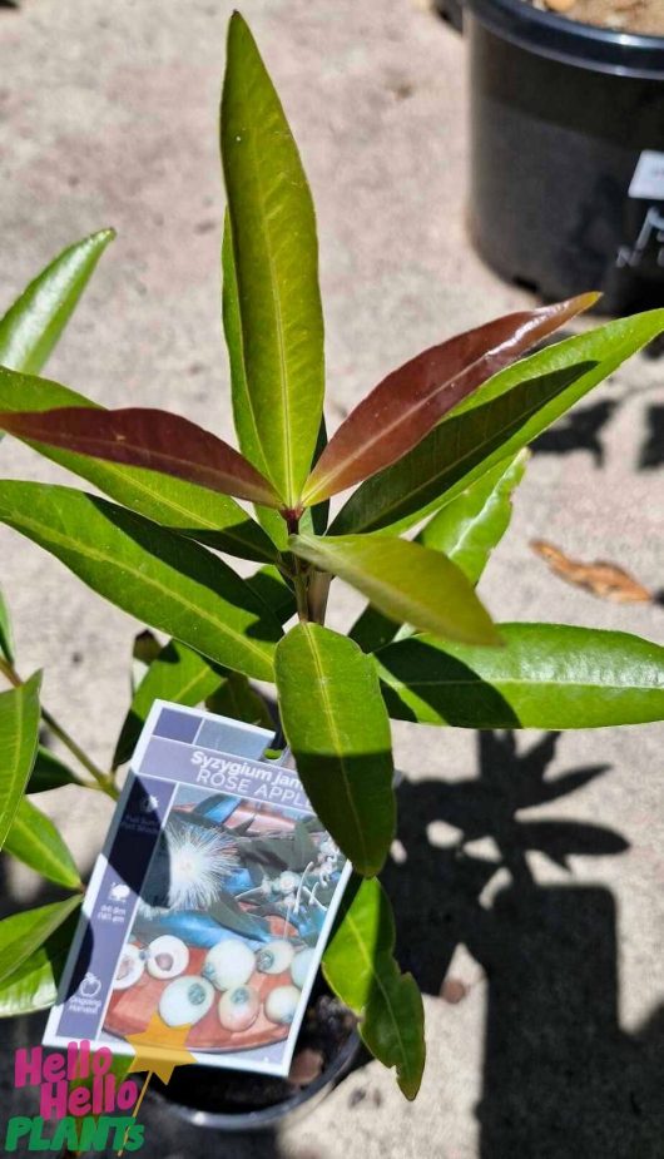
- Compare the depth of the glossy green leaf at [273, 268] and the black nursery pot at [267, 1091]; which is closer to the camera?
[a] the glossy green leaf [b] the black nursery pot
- a
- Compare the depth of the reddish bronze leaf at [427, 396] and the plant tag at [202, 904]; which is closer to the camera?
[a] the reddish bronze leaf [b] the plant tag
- a
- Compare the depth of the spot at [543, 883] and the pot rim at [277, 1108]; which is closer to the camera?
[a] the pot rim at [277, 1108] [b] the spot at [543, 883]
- a
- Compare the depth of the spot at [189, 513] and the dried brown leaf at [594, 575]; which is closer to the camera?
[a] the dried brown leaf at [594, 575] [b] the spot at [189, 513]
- b
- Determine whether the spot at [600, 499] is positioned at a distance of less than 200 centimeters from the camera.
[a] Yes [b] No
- a
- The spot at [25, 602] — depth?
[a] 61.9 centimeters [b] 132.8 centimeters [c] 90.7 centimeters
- c
